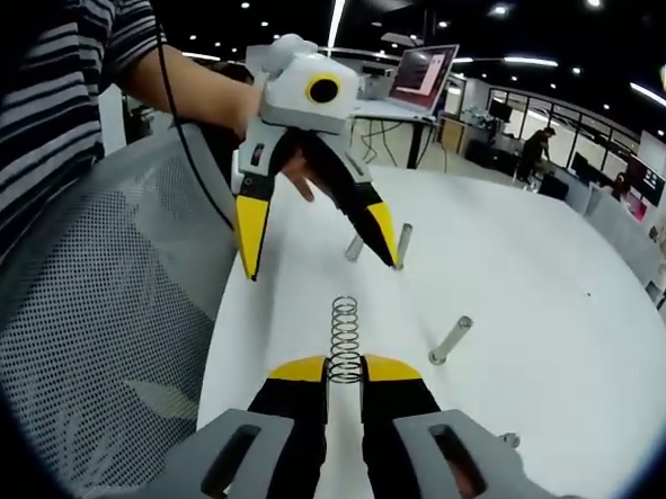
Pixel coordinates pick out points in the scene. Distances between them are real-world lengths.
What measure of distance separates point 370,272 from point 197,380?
0.735ft

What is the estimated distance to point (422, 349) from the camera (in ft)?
0.635

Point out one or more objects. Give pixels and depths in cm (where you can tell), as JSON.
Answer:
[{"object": "grey mesh chair", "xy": [113, 291]}, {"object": "open laptop", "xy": [423, 71], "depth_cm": 55.4}]

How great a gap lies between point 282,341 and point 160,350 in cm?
11.8

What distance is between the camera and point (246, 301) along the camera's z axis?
0.228 m

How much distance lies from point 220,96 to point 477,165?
478.8 cm

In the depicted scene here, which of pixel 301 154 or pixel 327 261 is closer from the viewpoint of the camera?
pixel 301 154

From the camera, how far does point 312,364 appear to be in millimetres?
96

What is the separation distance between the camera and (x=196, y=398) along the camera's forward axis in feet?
0.549

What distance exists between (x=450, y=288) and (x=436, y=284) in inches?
0.71

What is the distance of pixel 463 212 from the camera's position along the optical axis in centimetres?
43.6

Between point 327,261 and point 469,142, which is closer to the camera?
point 327,261

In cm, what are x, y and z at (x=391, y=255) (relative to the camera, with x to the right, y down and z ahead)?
(4.1, 0.4, 16.2)

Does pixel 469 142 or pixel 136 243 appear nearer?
pixel 136 243

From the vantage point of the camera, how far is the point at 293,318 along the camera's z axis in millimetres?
217

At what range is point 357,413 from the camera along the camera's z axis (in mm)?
146

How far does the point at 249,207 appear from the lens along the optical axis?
0.140 meters

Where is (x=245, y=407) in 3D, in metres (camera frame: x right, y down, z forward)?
(-0.066, 0.118, 0.142)
